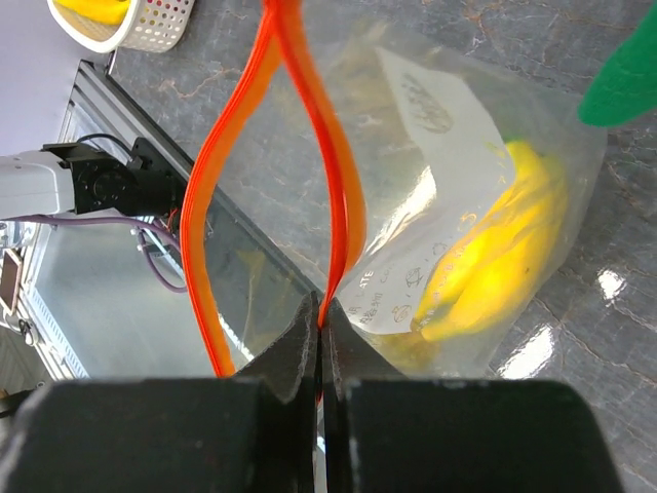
the spot at pixel <106, 79> camera range: 64.2 cm
more distant: the spot at pixel <124, 204> or the spot at pixel <574, 240>: the spot at pixel <124, 204>
measured depth of the spot at pixel <592, 176>: 30.2 cm
the spot at pixel <159, 153> observed depth: 56.9 cm
deeper of the spot at pixel <182, 301> and the spot at pixel <364, 77>: the spot at pixel <182, 301>
